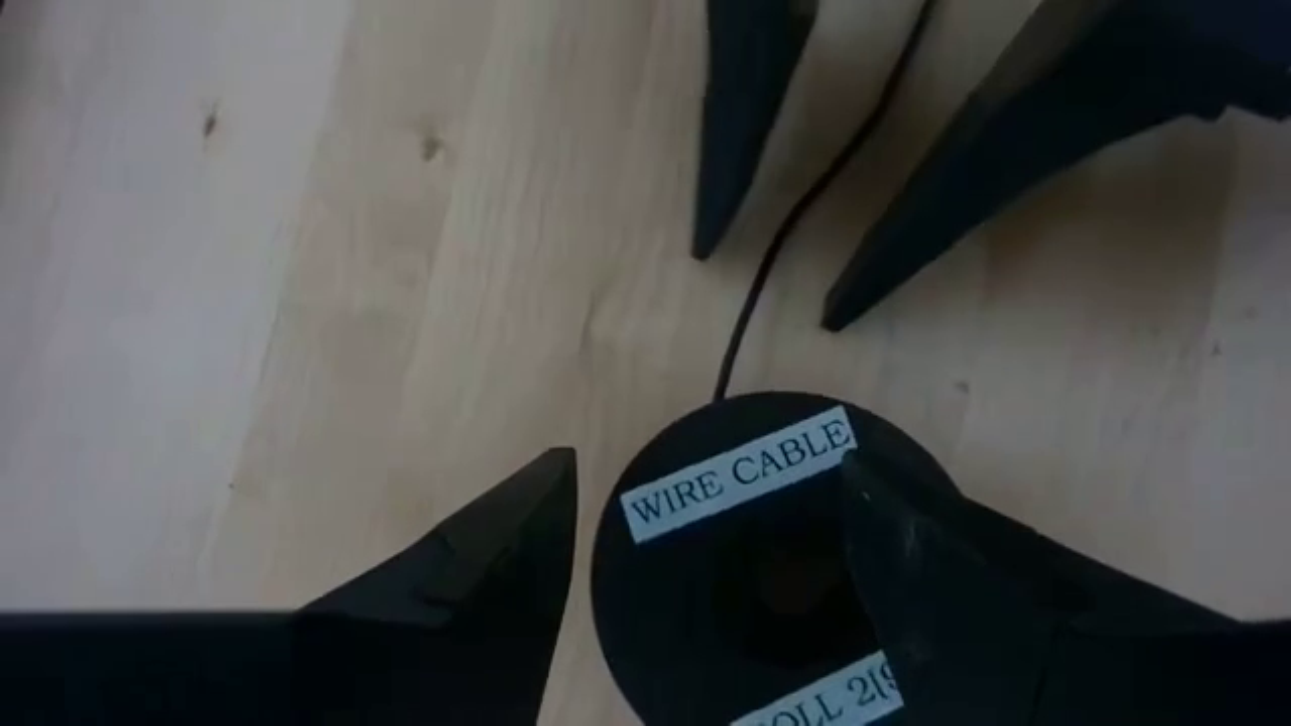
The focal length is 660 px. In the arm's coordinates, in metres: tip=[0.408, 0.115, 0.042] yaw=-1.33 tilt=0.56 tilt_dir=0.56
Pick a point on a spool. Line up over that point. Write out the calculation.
Spool: at (777, 545)
Where the gripper would land: (717, 482)
Gap right in the image ≈ 0.011 m
Gap up in the image ≈ -0.011 m
Image right, in the arm's axes = (cos(yaw), sin(yaw)) = (cos(-1.33), sin(-1.33)) = (0.238, -0.971)
Image up, in the arm's axes = (-sin(yaw), cos(yaw)) = (0.971, 0.238)
Move = gap right * image right + gap up * image up = 0.011 * (0.238, -0.971) + (-0.011) * (0.971, 0.238) = (-0.008, -0.013) m
Target = tip + move = (0.408, 0.115) + (-0.008, -0.013) = (0.400, 0.102) m
Length of the move = sqrt((-0.008)^2 + (-0.013)^2) = 0.015 m
Lined up already (within 0.02 m)? 0.015 < 0.02, so yes
